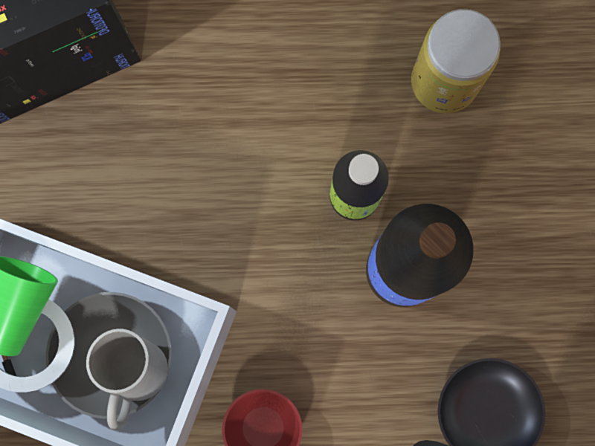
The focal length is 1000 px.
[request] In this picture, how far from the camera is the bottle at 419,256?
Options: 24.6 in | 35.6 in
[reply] 35.6 in
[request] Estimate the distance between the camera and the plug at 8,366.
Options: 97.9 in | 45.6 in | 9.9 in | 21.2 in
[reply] 45.6 in
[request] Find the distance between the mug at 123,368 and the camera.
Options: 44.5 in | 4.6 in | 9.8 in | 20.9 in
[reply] 44.5 in
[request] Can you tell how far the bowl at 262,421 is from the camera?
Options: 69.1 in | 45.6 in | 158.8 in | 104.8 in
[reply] 45.6 in
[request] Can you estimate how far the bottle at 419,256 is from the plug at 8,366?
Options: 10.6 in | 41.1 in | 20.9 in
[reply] 20.9 in
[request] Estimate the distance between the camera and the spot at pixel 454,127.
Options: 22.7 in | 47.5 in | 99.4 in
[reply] 47.5 in
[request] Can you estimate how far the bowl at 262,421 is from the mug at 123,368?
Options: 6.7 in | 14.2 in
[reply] 6.7 in
